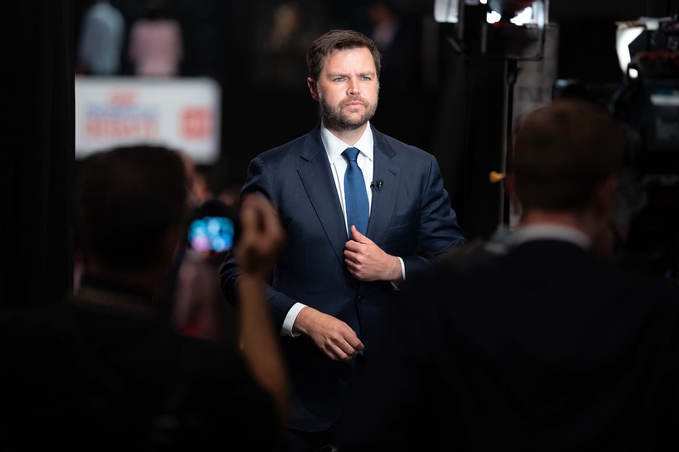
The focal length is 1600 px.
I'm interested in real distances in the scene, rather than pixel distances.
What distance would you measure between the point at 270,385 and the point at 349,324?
217 centimetres

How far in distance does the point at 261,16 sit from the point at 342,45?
958cm

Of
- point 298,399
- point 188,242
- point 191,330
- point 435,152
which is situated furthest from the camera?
point 435,152

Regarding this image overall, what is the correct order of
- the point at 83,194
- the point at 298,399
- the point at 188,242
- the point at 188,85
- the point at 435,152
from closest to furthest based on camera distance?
the point at 83,194, the point at 188,242, the point at 298,399, the point at 435,152, the point at 188,85

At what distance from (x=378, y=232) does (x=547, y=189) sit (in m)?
2.29

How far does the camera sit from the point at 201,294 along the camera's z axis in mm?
9297

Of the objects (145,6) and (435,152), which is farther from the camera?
(145,6)

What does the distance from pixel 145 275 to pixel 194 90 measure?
1148 cm

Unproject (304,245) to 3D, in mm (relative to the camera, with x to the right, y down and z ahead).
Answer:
(-105, 59, 4785)

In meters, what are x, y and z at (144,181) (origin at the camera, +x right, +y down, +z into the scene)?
(-0.31, -0.07, 2.54)

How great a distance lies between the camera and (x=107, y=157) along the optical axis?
8.43 feet

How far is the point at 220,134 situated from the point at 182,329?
17.7ft

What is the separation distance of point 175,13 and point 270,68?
228 centimetres

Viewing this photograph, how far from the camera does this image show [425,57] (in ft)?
45.9

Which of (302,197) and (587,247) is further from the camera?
(302,197)

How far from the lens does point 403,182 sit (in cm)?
502

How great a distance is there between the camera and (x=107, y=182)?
252 centimetres

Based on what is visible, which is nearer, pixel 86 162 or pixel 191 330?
pixel 86 162

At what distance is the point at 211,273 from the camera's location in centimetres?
948

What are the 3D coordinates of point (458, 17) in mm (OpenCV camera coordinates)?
(422, -742, 5691)

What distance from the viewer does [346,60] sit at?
495 centimetres

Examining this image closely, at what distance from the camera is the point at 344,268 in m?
4.81

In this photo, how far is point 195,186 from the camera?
9867mm
